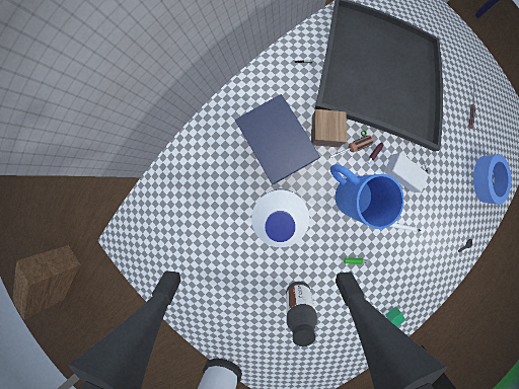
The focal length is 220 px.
Input: What planar move lines the claw up with the bottle at [301, 313], no forward motion? Round it.
Output: Go 0.06 meters right and 0.15 meters down.
Input: Where's the plug at [375, 152] relative to you, gripper frame, all three ways? Round it.
Output: 0.20 meters right, 0.05 meters up and 0.25 meters forward from the fingertips.
Input: how far is the block at [328, 128] away from the gripper tips
Round it.
Output: It measures 0.26 meters.
Input: How far is the box at [277, 139] from the tool's pointing line, up or down, in the wrist camera image? Round it.
Output: 0.07 meters up.
Input: State the distance between the gripper fingertips and the plug at [355, 260]. Round it.
Output: My estimate: 0.29 meters.
Input: Measure the gap from the fingertips to the bottle at [280, 220]. Round it.
Output: Looks like 0.10 meters.
Input: side-to-side offset of the screwdriver at [358, 145] from fingertips
Round it.
Output: It comes to 0.16 meters right.
